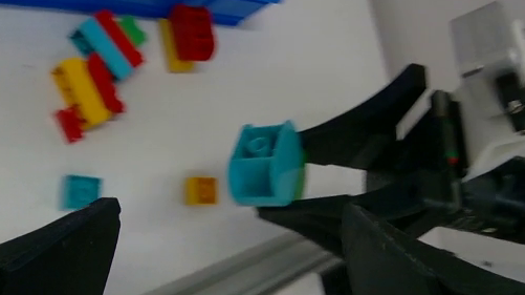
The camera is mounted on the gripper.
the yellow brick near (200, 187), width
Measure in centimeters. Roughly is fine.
It measures about 4cm.

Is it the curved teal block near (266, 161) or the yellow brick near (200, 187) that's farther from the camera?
The yellow brick sits farther back.

